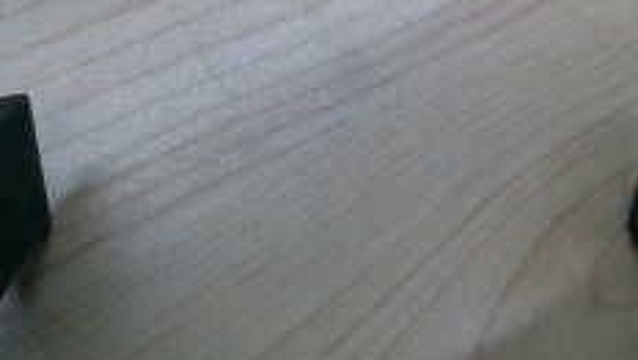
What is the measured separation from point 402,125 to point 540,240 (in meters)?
0.029

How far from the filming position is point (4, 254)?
0.241 feet

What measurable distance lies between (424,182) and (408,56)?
2.4cm

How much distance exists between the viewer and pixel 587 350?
0.092 metres

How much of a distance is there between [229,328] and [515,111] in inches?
2.35

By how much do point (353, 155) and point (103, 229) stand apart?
42 millimetres

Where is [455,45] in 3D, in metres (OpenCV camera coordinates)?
(0.024, -0.024, 0.107)

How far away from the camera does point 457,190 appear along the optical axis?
9.9cm

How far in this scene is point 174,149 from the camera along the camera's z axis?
0.099 metres

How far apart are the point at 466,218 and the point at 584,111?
0.030 meters

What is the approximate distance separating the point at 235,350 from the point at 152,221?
0.024 meters

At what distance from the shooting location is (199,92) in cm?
10.2

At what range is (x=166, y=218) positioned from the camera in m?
0.095

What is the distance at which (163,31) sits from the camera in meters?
0.106

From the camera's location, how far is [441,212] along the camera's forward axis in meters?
0.098

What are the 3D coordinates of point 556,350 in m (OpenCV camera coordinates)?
(0.035, 0.025, 0.092)

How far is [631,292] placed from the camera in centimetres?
9.5

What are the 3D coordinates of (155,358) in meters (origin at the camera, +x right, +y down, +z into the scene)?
(-0.024, 0.026, 0.089)
